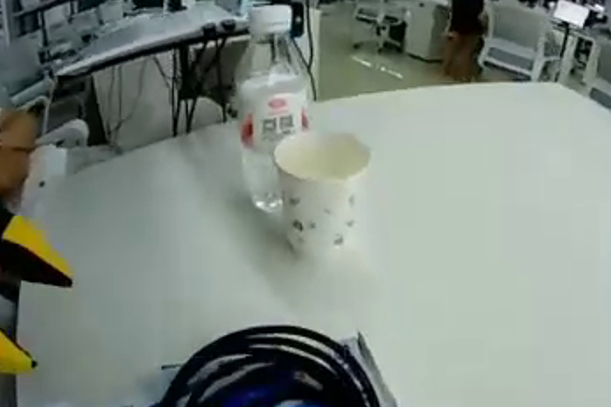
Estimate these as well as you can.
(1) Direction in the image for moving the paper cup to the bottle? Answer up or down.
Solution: up
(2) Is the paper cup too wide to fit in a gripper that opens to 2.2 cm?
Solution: yep
